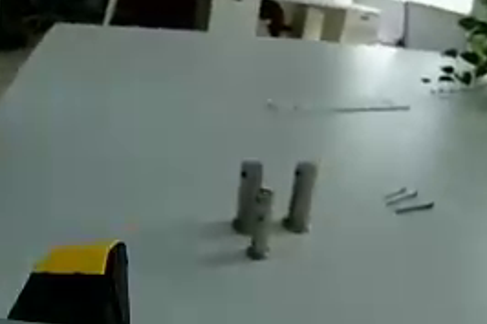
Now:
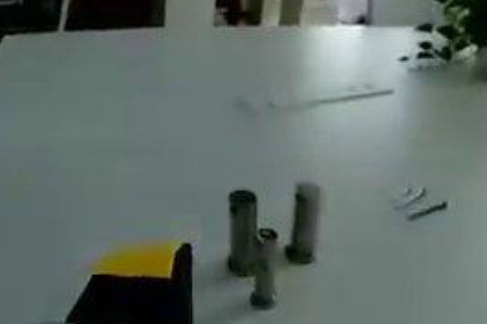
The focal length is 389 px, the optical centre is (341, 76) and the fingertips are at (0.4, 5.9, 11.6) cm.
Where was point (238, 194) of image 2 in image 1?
[248, 163]
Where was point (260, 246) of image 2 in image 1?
[259, 201]
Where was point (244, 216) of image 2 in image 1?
[250, 180]
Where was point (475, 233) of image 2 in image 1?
[458, 233]
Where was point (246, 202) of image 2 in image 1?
[253, 168]
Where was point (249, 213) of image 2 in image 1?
[255, 177]
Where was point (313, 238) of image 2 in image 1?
[307, 211]
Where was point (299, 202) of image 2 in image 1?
[297, 177]
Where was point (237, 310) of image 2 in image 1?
[234, 258]
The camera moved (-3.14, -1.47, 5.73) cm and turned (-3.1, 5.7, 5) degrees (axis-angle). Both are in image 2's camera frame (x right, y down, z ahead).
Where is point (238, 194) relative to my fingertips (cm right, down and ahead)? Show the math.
Match in image 1: (248, 163)
Lens distortion: small
Corrected for the turn = (248, 163) rotated by (3.1, -5.7, -5) degrees = (215, 153)
Shift in y = 153 − 194 = -41 px
Pixels from centre = 153 − 76 = 77 px
Depth = (focal length × move down − pixels from centre × move ahead) / shift = (389 × (-1.47) − 77 × 5.73) / (-41) = (-571.83 − 441.21) / (-41) = -1013.04 / (-41) = 24.7 cm
Right of the camera ≈ -6.9 cm
Down from the camera ≈ 7.9 cm
From the fingertips = (right, down, depth) − fingertips = (-6.9, 7.9, 24.7) − (0.4, 5.9, 11.6) = (-7.3, 2.0, 13.1) cm
If I closed now, would that point be between the fingertips? no
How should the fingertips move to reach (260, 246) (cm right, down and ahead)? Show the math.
Match in image 1: (259, 201)
Lens distortion: too large to triangulate
Estimated depth ≈ 20.8 cm
Right of the camera ≈ -4.7 cm
Down from the camera ≈ 9.9 cm
From the fingertips = (right, down, depth) − fingertips = (-4.7, 9.9, 20.8) − (0.4, 5.9, 11.6) = (-5.1, 4.0, 9.2) cm
If I closed now, would that point be between the fingertips? no
